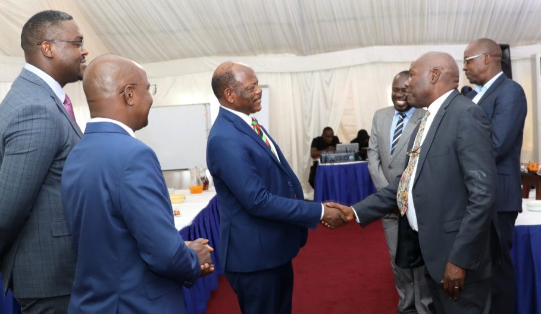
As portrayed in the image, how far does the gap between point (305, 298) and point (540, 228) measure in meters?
2.06

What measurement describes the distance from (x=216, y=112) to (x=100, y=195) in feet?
30.3

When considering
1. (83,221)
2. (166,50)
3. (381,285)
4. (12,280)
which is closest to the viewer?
(83,221)

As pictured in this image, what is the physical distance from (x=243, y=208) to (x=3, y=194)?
105cm

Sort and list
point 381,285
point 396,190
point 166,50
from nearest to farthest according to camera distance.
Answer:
point 396,190 → point 381,285 → point 166,50

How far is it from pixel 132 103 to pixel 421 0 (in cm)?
826

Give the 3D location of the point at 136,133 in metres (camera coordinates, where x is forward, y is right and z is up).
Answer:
(10.00, -2.68, 0.48)

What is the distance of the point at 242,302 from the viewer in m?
2.49

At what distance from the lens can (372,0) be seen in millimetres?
8885

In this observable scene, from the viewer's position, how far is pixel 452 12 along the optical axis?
9.26 m

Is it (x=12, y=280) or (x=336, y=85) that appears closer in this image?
(x=12, y=280)

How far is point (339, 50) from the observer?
1046 centimetres

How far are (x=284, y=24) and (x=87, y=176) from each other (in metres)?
8.48

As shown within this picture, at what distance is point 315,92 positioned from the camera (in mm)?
10603

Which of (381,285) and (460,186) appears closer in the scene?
(460,186)

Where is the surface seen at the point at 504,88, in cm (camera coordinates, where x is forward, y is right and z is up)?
(297, 139, 41)

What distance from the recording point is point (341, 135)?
11.0m

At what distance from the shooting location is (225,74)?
99.3 inches

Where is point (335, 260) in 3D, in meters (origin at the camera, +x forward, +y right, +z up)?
(5.70, 0.74, -1.18)

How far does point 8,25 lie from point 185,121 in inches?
145

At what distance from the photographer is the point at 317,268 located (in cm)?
543

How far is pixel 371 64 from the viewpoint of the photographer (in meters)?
10.4

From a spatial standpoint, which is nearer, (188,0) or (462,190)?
(462,190)
